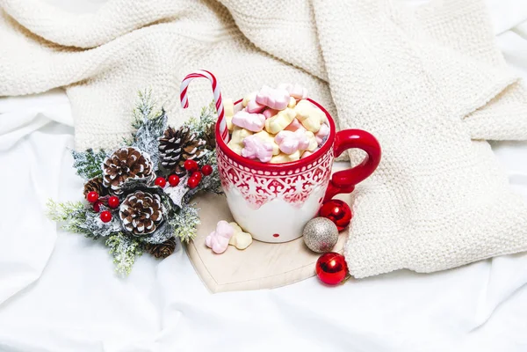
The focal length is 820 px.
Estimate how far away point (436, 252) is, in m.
0.676
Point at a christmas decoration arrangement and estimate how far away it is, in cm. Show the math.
Location: (145, 187)
Endpoints: (90, 238), (215, 114)
Size in the image = sqrt((215 - 90)^2 + (238 - 114)^2) = 176 px
True size ≈ 14.8 cm
Distance = focal length * true size / size in the image = 820 * 14.8 / 176 = 69.0 cm
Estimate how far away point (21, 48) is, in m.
0.841
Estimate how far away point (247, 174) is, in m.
0.652
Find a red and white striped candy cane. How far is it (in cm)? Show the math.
Location: (214, 92)
Endpoints: (190, 74), (227, 142)
Size in the image = sqrt((227 - 190)^2 + (142 - 74)^2) = 77 px
True size ≈ 6.2 cm
Distance = focal length * true size / size in the image = 820 * 6.2 / 77 = 66.0 cm
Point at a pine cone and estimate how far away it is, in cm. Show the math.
Location: (126, 167)
Endpoints: (103, 178), (149, 157)
Size in the image = sqrt((149 - 103)^2 + (178 - 157)^2) = 51 px
True size ≈ 4.2 cm
Distance = focal length * true size / size in the image = 820 * 4.2 / 51 = 67.5 cm
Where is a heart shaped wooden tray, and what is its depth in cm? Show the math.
Location: (249, 259)
Endpoints: (188, 245), (341, 252)
Size in the image = sqrt((341 - 188)^2 + (252 - 245)^2) = 153 px
True size ≈ 12.8 cm
Distance = focal length * true size / size in the image = 820 * 12.8 / 153 = 68.6 cm
